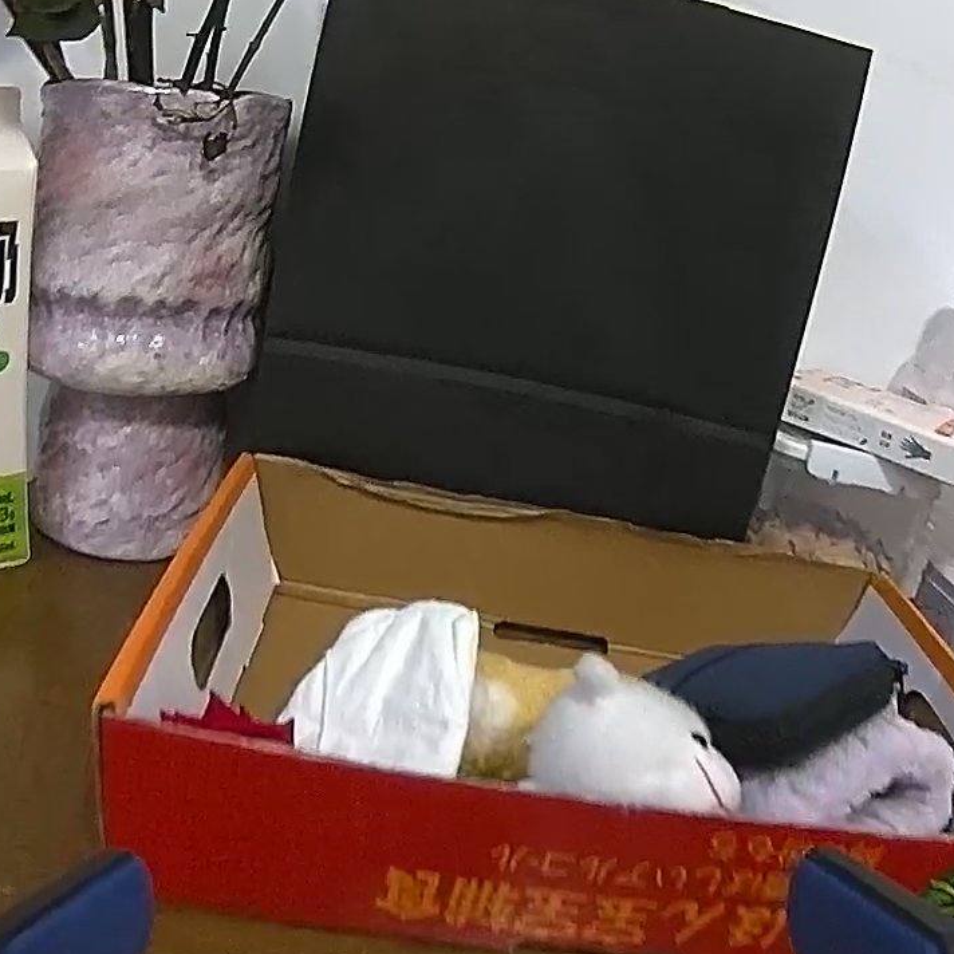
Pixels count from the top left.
Which direction, right or left, gets the red cardboard box at (248, 827) over to the lilac fuzzy cloth at (889, 779)?
Answer: right
Please say whether the lilac fuzzy cloth at (889, 779) appears left or right of the white plush toy in the photo.
Answer: right
Is the white plush toy narrow enough for the robot's fingers, which open to 2cm? True or false?
Answer: False.
